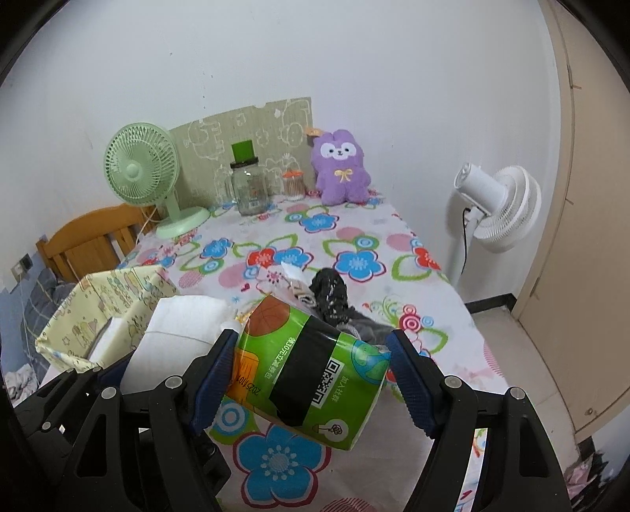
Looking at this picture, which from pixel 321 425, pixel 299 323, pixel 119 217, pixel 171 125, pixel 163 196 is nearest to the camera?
pixel 321 425

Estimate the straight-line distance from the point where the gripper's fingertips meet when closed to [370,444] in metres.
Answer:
0.13

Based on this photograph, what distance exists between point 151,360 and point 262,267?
279 mm

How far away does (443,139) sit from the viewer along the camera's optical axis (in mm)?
612

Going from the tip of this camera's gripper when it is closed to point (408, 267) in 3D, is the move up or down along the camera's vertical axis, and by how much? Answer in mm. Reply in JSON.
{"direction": "up", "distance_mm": 40}

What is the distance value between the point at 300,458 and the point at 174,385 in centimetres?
15.5

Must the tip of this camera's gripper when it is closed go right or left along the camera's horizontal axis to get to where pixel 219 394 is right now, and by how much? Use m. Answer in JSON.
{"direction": "left", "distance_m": 0.039}

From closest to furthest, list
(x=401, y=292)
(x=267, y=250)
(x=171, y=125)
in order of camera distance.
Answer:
(x=401, y=292)
(x=267, y=250)
(x=171, y=125)

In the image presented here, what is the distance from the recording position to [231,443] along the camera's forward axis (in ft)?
0.57

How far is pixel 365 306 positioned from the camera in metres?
0.30

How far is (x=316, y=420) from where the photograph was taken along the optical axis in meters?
0.09

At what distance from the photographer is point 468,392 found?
0.204 ft

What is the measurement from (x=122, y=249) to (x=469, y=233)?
1.25m

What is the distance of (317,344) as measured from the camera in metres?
0.11

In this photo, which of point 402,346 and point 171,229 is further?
point 171,229

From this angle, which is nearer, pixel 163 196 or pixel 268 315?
pixel 268 315

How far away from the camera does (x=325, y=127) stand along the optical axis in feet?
1.98

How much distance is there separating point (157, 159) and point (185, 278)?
0.29 m

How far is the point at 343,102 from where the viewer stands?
1.836 ft

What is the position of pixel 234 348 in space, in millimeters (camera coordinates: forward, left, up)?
(108, 38, -38)

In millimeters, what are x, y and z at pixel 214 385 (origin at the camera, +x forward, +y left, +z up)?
(80, 38, -44)

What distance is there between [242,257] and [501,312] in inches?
55.43

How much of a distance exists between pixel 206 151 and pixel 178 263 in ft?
1.26

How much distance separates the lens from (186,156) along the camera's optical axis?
2.018 ft

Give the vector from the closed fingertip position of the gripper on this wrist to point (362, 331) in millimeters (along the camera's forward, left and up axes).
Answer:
(66, -40, -15)

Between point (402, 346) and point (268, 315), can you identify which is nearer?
point (402, 346)

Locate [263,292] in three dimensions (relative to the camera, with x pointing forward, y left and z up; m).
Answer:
(0.345, 0.072, -0.033)
